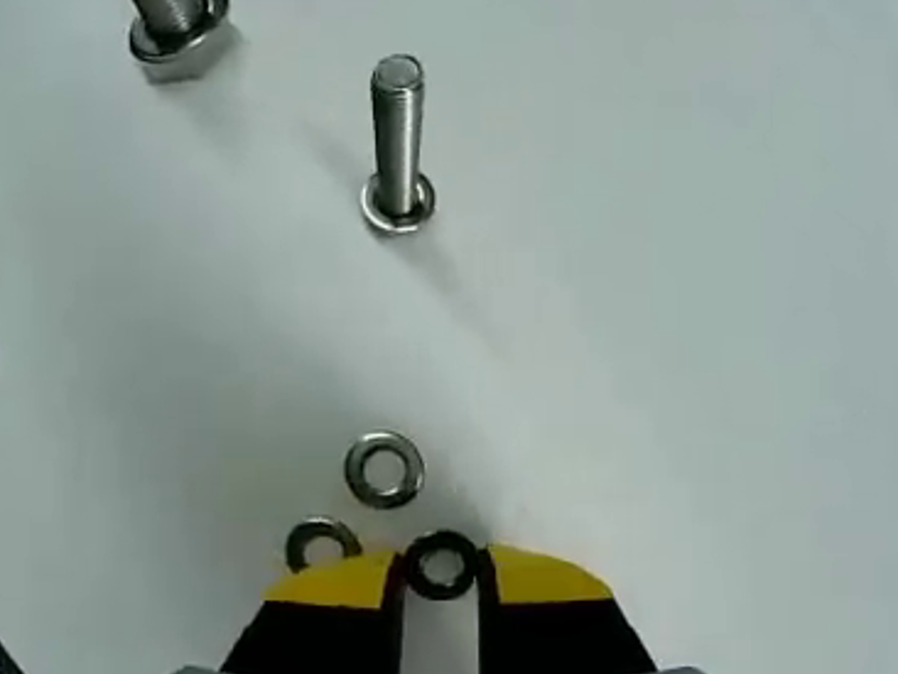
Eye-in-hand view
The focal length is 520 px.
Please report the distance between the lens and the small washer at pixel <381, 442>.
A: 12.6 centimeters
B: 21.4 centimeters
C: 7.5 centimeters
A
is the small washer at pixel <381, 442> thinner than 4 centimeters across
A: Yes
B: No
A
